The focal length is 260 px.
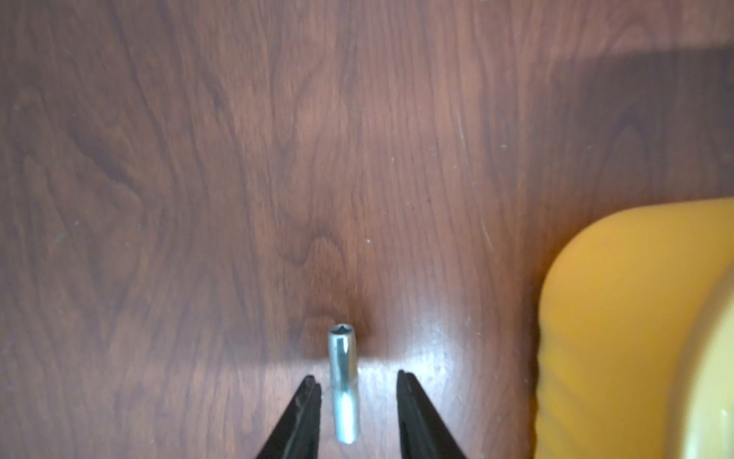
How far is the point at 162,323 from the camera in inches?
4.57

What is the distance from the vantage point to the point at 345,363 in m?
0.109

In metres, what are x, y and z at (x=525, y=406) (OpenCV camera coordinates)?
(0.077, 0.077, 0.121)

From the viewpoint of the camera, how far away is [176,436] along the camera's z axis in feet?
0.400

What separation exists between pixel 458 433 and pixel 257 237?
0.127m

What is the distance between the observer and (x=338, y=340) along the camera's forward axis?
0.108 meters

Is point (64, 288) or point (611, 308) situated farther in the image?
point (64, 288)

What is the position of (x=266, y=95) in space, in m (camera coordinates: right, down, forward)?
(-0.040, -0.053, 0.106)

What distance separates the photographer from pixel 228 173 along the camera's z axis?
0.359ft

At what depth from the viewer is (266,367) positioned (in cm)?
11.8

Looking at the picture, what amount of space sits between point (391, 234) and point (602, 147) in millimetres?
97

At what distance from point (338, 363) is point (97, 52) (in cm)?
15.5

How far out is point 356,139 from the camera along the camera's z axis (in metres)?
0.108

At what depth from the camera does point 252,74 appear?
10.5 centimetres

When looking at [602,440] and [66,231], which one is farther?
[66,231]

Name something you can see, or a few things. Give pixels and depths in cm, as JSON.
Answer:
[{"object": "slim socket", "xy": [342, 358], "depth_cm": 10.8}, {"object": "box", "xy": [616, 318], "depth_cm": 7.5}]

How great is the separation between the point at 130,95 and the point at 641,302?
7.43 inches

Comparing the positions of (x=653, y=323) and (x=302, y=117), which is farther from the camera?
(x=302, y=117)
